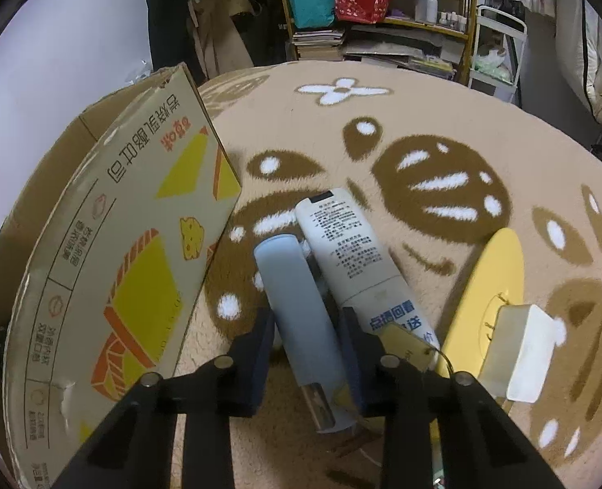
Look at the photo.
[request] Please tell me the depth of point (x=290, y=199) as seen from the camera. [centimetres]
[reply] 18.0 centimetres
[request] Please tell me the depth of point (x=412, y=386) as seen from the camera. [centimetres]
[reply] 6.2 centimetres
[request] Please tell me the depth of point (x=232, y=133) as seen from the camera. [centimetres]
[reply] 23.8 centimetres
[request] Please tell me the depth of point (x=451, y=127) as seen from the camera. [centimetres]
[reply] 20.3 centimetres
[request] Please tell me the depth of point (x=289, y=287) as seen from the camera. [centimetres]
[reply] 12.4 centimetres
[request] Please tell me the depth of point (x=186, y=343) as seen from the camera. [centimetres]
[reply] 14.1 centimetres
